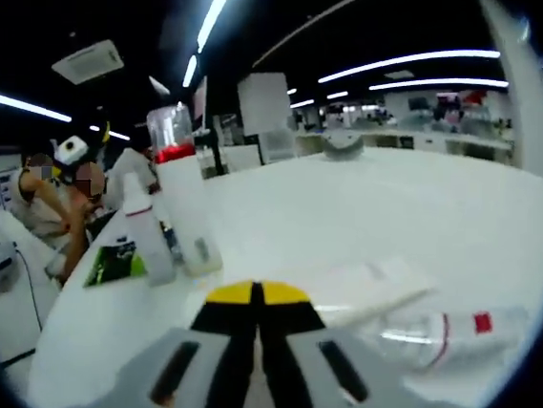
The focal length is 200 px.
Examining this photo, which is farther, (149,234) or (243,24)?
(243,24)

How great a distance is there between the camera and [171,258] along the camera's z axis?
0.18 m

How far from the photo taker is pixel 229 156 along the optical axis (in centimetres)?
205.8

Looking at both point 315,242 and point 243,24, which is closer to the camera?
point 315,242

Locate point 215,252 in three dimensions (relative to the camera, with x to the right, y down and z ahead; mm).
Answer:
(-55, 48, 188)

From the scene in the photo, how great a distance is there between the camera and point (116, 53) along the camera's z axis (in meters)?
1.44

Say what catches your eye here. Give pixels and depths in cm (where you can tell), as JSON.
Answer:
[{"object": "small bottle", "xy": [146, 236], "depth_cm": 15.4}, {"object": "tall bottle", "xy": [183, 213], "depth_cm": 16.1}, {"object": "clear bottle", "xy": [450, 333]}]

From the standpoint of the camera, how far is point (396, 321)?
104 mm

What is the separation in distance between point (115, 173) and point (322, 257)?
178.0 centimetres

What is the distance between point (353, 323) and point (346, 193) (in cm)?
29.0

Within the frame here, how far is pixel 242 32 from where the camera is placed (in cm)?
246.9

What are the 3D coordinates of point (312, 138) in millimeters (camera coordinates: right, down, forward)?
(694, -1088, 3164)

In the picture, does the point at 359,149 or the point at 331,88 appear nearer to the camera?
the point at 359,149

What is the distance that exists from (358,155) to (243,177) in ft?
1.38

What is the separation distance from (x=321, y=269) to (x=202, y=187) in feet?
0.44

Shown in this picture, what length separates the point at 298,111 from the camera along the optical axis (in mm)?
5260

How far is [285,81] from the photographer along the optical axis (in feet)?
14.85

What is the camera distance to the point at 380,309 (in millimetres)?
119
